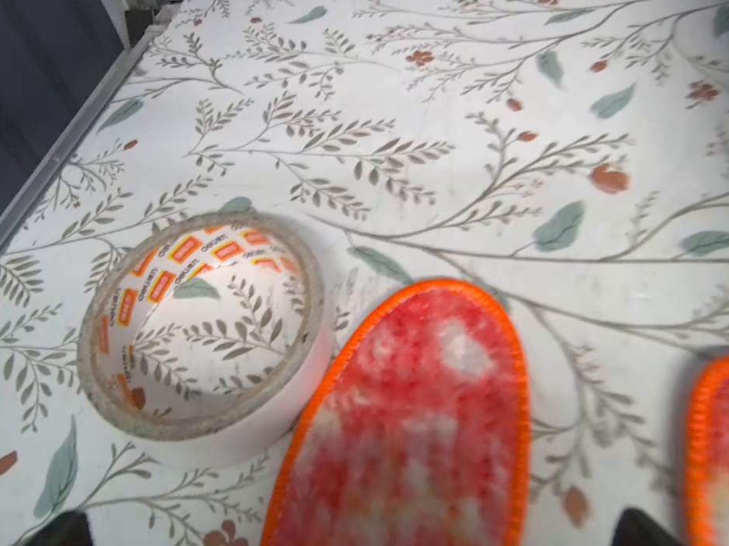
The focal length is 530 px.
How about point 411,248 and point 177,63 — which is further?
point 177,63

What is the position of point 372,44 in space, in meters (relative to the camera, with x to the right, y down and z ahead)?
(0.005, -0.129, 0.309)

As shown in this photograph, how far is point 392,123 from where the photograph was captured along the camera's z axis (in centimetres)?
26.7

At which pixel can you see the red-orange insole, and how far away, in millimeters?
(392, 462), 170 millimeters

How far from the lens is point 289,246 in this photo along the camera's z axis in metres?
0.202

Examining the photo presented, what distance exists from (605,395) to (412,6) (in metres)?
0.250

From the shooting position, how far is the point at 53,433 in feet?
0.637

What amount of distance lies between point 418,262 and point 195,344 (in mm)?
94

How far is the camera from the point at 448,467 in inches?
6.57

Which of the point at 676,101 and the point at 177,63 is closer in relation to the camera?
the point at 676,101

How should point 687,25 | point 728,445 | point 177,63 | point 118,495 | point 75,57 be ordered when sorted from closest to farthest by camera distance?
point 728,445 → point 118,495 → point 687,25 → point 177,63 → point 75,57

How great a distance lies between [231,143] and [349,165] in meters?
0.069

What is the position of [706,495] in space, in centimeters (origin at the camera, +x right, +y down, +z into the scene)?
(9.5, 5.7, 15.3)

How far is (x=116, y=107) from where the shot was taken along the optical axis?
30.8 cm

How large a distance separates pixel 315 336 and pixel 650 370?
4.43 inches

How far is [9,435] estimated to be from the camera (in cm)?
19.6

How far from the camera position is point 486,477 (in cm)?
16.3

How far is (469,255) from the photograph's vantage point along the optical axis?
21.6cm
